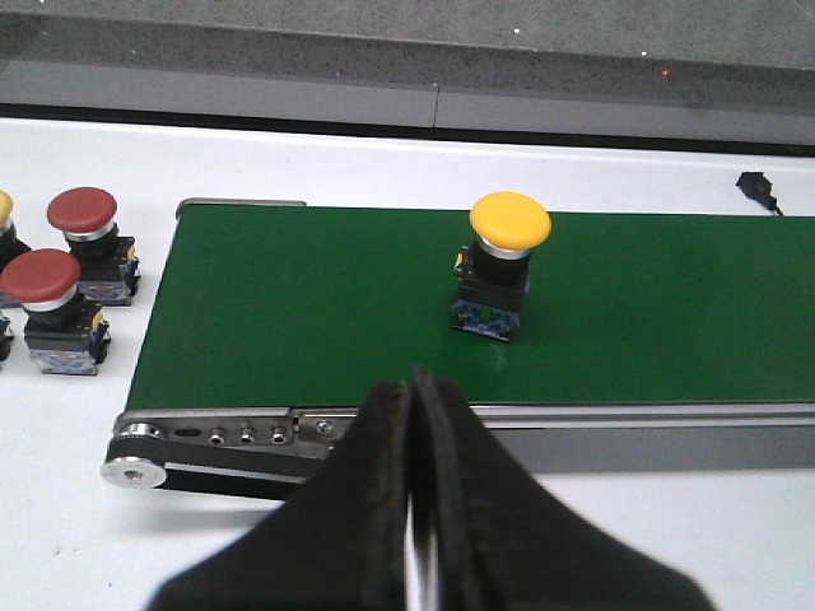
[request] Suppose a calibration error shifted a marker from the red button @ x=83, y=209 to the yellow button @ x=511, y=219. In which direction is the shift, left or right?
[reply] right
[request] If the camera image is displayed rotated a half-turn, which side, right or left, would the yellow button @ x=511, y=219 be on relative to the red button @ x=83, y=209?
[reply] left
